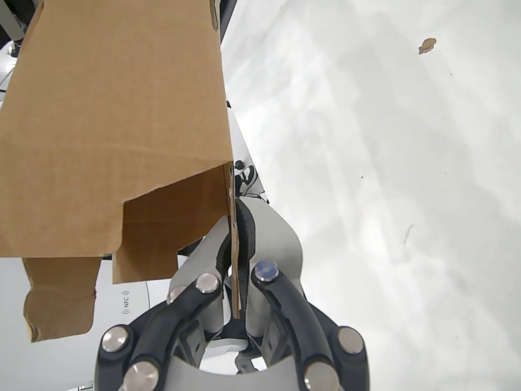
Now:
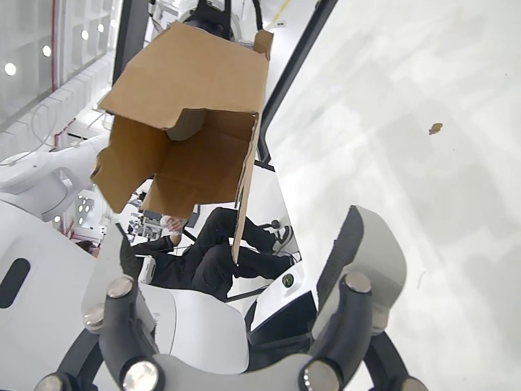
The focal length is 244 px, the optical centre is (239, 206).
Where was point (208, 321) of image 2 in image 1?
hidden
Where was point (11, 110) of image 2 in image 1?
out of view
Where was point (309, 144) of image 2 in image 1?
[269, 75]
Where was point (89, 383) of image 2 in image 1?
on the gripper
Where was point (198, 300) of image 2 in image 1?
hidden
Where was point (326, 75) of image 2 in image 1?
out of view
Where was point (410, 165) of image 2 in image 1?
[395, 97]
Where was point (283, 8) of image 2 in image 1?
out of view
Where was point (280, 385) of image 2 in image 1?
on the gripper
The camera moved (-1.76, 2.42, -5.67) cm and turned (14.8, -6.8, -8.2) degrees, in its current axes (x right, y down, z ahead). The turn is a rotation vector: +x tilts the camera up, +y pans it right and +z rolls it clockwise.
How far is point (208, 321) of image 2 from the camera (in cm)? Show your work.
Same point in image 1: hidden, so can't triangulate
Depth ≈ 48.7 cm
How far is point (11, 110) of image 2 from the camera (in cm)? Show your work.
Same point in image 1: out of view, so can't triangulate
Depth ≈ 382.6 cm
